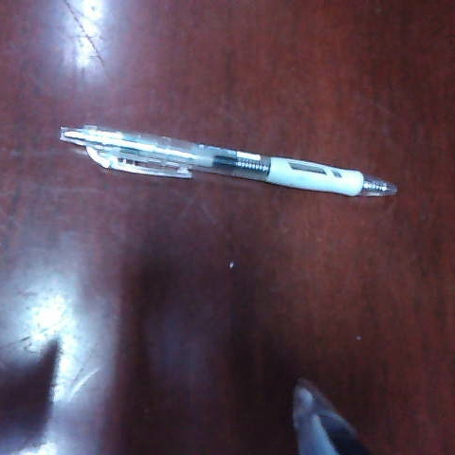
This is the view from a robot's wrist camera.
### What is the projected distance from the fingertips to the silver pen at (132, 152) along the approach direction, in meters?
Approx. 0.106 meters.

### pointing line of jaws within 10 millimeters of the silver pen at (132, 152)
nope

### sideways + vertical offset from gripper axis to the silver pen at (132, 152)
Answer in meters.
Left 0.009 meters and up 0.021 meters.

